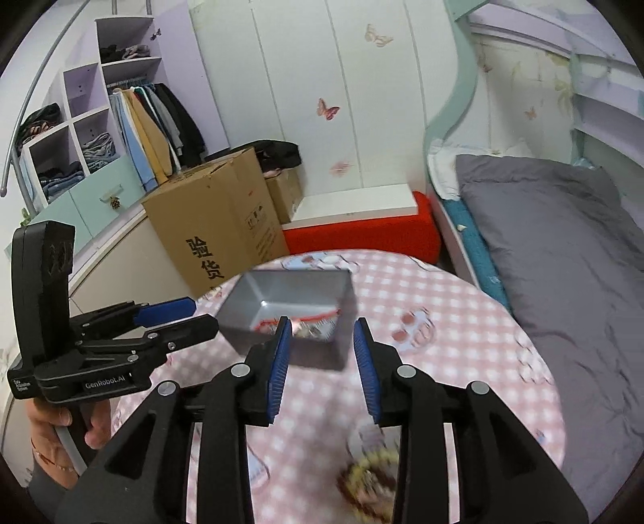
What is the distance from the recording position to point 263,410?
6.4cm

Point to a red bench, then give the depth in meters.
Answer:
[362,238], 1.194 meters

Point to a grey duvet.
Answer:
(564,250)

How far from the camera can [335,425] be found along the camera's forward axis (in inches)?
7.88

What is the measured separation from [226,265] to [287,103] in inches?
36.05

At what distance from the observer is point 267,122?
4.033ft

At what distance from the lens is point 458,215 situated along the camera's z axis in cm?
90.5

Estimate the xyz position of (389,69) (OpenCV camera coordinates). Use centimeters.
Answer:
(34.7, -97.5, 94.8)

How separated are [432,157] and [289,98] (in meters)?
0.829

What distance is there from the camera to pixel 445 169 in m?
1.071

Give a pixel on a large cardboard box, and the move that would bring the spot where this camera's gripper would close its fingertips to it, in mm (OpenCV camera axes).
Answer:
[217,226], offset (-378, -167, 713)

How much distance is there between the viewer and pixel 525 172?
0.805 m

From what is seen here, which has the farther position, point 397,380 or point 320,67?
point 320,67

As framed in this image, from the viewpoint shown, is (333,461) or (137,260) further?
(137,260)

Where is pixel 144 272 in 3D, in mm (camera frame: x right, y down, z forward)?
(-752, 43, 865)

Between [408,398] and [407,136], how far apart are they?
54.73 inches

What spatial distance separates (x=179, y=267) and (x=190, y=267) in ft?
0.256

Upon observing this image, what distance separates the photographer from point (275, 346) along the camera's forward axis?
0.317ft

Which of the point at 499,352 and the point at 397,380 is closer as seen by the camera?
the point at 397,380

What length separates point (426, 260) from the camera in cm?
121.6
